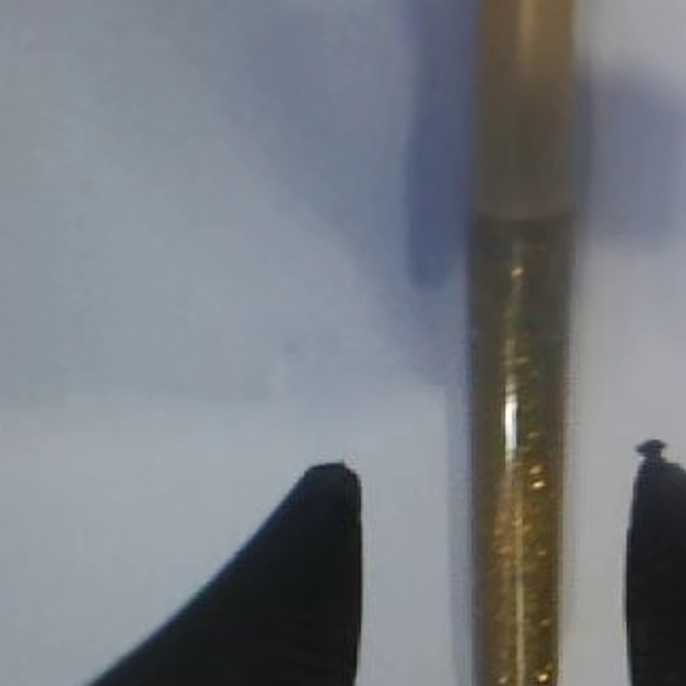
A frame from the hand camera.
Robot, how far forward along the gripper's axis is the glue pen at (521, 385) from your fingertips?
~2.4cm.

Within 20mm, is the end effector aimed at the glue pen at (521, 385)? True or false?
True.

